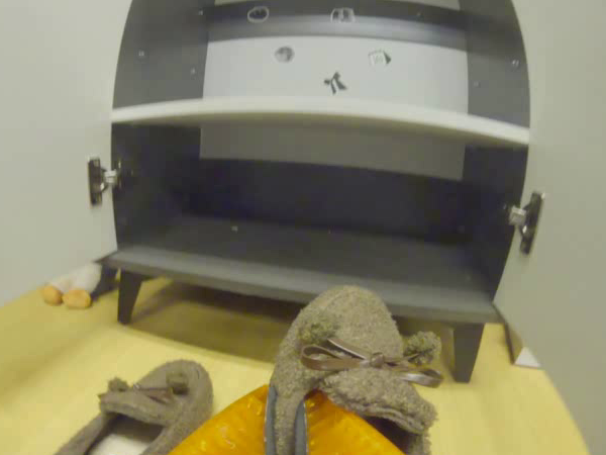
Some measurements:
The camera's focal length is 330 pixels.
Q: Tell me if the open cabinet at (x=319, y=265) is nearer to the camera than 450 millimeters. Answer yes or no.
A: yes
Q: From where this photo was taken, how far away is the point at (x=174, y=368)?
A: 244 millimeters
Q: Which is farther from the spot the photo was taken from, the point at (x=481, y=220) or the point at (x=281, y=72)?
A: the point at (x=281, y=72)
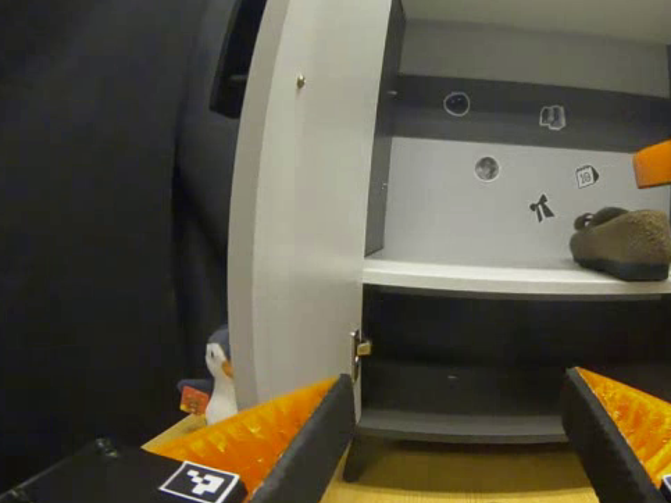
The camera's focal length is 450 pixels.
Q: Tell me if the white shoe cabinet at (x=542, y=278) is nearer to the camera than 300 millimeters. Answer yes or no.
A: no
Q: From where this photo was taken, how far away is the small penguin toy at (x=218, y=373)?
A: 502 millimeters
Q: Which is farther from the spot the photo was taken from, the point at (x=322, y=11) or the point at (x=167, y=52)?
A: the point at (x=167, y=52)
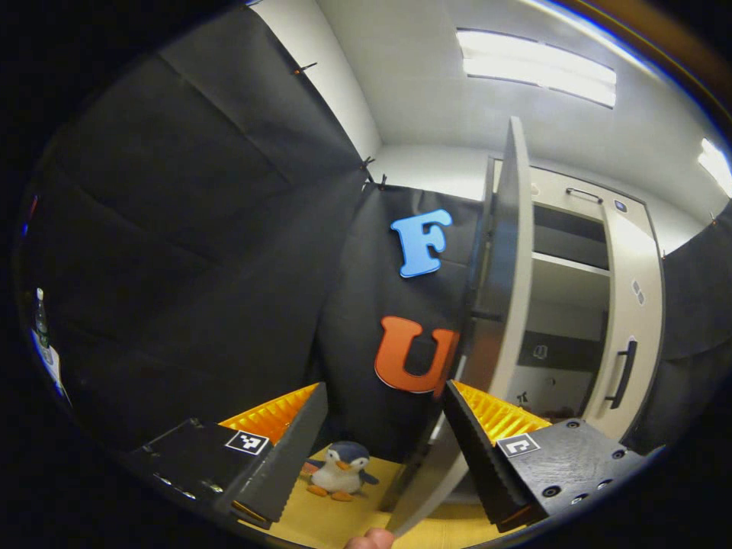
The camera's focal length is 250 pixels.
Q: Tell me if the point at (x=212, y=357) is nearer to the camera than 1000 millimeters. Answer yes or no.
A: yes
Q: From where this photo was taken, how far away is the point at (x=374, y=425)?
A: 769 millimeters
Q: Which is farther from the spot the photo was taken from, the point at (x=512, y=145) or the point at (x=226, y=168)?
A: the point at (x=226, y=168)
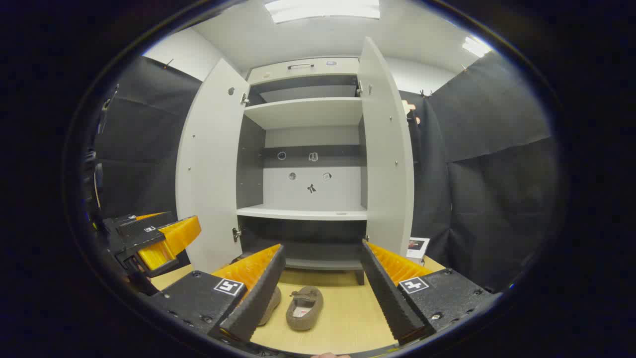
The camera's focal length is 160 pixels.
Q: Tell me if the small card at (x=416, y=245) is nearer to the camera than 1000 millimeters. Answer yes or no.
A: yes
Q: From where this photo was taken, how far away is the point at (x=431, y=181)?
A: 952 millimeters
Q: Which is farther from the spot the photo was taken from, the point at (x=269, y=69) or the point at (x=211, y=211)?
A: the point at (x=269, y=69)
